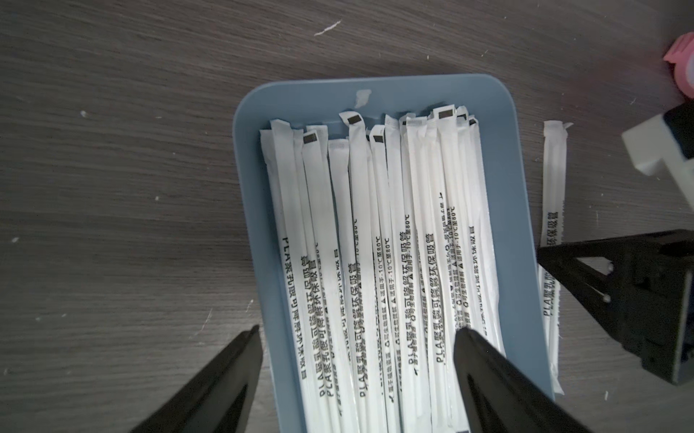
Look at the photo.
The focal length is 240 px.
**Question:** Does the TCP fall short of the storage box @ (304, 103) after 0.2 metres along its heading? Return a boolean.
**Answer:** false

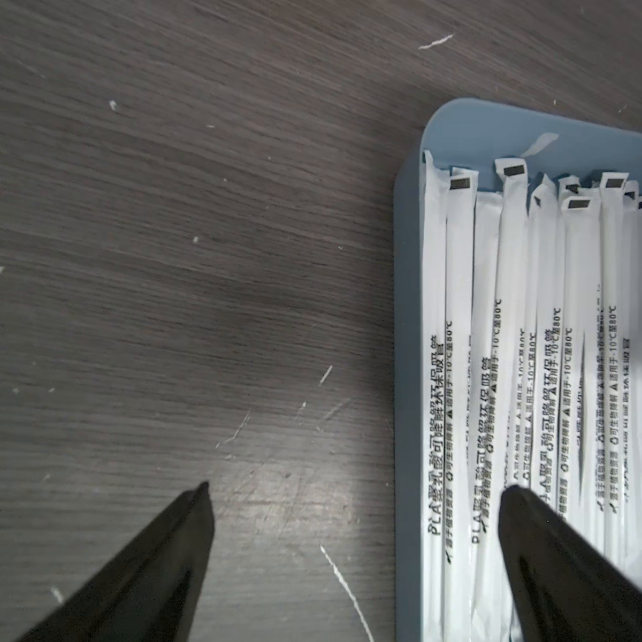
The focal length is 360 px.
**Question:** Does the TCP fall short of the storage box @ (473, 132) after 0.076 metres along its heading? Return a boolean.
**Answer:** true

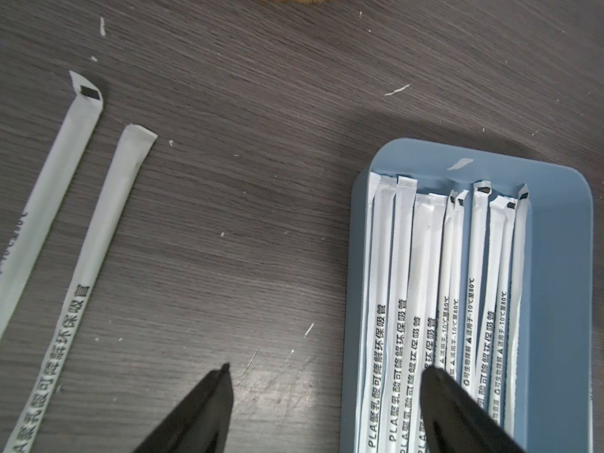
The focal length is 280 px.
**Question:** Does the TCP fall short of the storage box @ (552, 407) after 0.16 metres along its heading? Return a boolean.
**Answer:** false

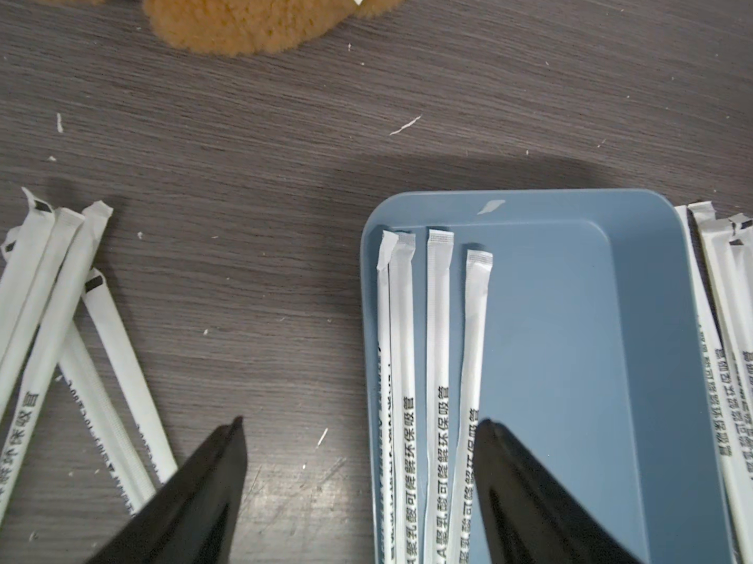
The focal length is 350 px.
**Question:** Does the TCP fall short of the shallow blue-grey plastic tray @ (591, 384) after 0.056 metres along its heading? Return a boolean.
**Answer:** true

